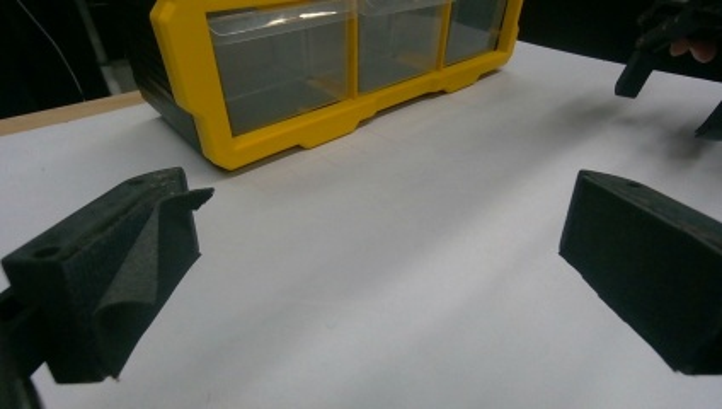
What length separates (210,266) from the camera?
0.20 metres

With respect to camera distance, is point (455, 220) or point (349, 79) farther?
point (349, 79)

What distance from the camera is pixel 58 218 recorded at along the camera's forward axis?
0.763 feet

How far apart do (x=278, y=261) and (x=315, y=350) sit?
0.06m

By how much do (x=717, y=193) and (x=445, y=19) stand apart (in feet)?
0.88

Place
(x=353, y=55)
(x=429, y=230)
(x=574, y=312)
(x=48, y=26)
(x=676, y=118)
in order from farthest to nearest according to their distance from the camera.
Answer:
(x=48, y=26) → (x=676, y=118) → (x=353, y=55) → (x=429, y=230) → (x=574, y=312)

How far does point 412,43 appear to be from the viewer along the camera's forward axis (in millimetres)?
350

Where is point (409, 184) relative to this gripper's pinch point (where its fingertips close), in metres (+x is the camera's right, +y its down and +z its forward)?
(0.031, -0.010, 0.164)

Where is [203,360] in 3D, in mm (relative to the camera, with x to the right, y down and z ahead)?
(-70, 69, 162)

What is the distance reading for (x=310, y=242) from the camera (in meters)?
0.22

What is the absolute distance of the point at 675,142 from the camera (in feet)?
1.10

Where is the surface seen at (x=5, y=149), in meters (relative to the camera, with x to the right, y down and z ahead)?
(-0.289, -0.045, 0.299)

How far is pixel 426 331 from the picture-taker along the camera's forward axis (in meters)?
0.18

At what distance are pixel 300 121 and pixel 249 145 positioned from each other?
0.05 meters

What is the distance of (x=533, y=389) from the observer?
6.10 inches

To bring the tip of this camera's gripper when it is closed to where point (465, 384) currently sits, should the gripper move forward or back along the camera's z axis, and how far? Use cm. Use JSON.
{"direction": "forward", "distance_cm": 4.8}

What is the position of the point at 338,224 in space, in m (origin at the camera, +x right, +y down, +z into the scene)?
(-0.015, 0.012, 0.236)

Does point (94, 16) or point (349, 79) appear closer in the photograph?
point (349, 79)

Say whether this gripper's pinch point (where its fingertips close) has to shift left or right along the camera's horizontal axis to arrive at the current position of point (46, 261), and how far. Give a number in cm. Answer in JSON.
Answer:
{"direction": "left", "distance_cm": 5.0}

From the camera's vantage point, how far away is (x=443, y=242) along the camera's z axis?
0.22 metres

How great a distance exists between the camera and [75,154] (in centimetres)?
29.5

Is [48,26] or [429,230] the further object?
[48,26]

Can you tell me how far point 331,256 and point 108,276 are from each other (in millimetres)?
155

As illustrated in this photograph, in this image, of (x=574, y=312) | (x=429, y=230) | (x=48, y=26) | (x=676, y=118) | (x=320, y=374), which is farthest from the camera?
(x=48, y=26)

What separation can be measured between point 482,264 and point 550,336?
50mm

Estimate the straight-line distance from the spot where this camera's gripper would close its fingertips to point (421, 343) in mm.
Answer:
96

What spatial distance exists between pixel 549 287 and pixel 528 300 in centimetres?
1.7
